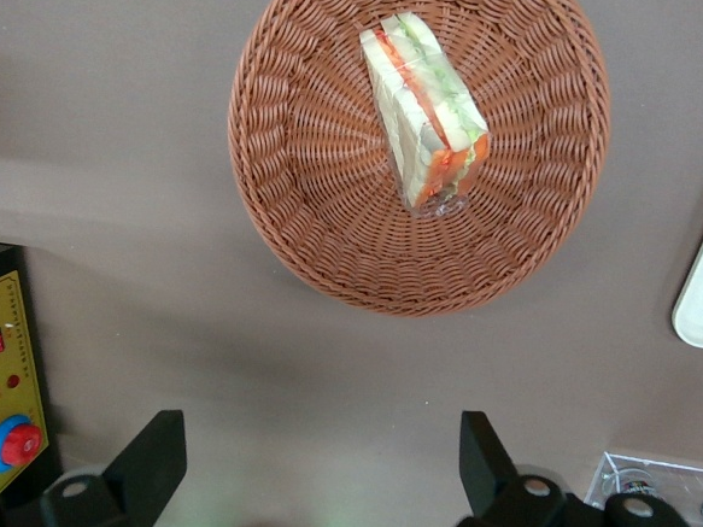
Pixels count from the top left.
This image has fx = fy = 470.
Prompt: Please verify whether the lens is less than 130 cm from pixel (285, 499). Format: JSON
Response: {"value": true}

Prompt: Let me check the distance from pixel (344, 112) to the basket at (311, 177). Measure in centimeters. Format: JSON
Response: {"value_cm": 6.3}

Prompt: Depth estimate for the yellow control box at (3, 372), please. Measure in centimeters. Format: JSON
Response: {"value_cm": 48.5}

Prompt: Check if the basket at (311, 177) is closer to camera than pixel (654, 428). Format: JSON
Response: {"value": true}

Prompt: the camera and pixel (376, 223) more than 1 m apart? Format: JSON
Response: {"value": false}

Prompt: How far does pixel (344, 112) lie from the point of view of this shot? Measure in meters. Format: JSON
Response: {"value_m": 0.404}

